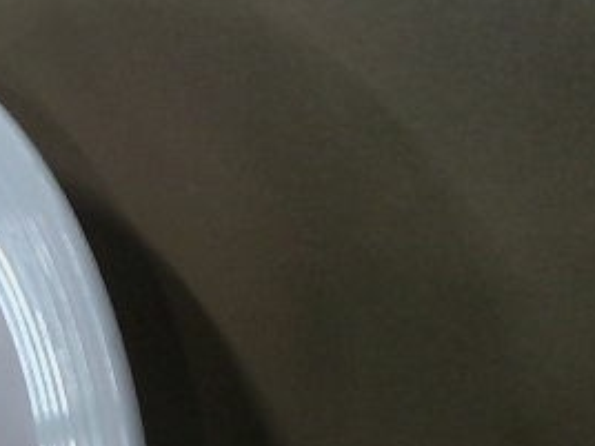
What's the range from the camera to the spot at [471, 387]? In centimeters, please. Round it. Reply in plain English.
Looks like 17 centimetres.
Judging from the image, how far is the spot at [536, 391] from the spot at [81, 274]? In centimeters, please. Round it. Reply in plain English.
About 7 centimetres.
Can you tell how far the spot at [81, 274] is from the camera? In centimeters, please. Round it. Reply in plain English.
17 centimetres.
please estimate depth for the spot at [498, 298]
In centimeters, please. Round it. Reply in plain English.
Roughly 17 centimetres from the viewpoint.
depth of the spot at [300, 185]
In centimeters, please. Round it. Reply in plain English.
Around 19 centimetres.
